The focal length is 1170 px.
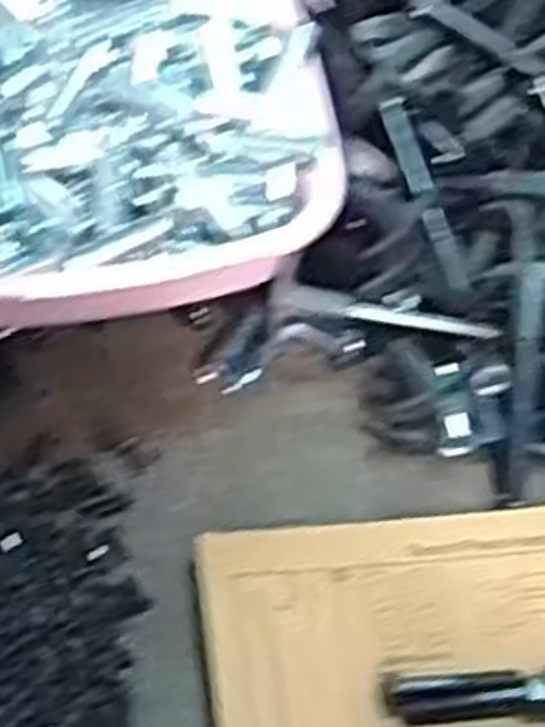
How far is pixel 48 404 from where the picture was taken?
63.1 cm

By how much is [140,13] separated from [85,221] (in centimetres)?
12.1

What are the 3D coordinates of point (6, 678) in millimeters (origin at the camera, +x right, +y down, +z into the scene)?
(-121, 143, 514)

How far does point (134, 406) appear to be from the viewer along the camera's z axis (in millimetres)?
643

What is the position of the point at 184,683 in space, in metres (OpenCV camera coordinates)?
(-0.040, 0.148, 0.526)

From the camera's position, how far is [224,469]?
61.0cm

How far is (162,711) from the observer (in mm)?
519

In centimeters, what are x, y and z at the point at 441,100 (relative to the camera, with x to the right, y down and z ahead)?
(9.4, -14.7, 71.3)

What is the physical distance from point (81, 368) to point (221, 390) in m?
0.079

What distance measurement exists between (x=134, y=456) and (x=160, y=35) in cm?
21.0

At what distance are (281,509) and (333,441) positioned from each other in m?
0.048

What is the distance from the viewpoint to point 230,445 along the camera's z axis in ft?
2.030

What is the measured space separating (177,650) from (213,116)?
10.49 inches

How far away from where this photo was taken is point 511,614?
550mm

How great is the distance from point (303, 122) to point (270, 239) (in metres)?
0.067

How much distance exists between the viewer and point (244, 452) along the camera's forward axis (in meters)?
0.615

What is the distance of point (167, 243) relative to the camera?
57.8cm

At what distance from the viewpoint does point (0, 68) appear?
25.08 inches
